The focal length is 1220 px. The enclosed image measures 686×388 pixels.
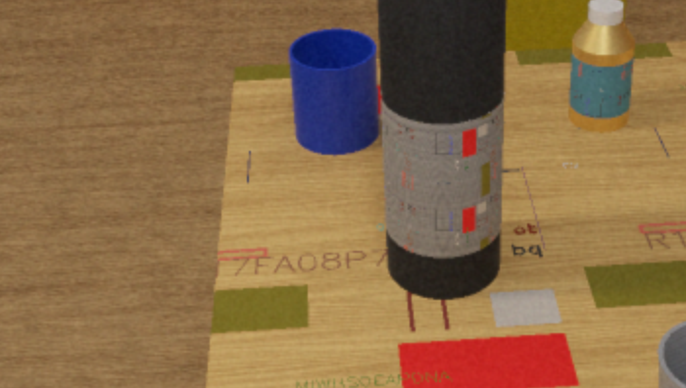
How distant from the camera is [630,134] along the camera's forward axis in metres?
1.089

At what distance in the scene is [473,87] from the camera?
2.676 feet

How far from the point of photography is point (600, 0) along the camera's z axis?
105.5 centimetres

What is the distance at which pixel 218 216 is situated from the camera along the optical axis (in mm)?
2466

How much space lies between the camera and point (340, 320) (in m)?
0.906

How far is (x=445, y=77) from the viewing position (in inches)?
31.77

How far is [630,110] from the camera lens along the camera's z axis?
44.15 inches

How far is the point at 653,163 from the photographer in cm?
104.9

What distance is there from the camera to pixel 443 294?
915 mm
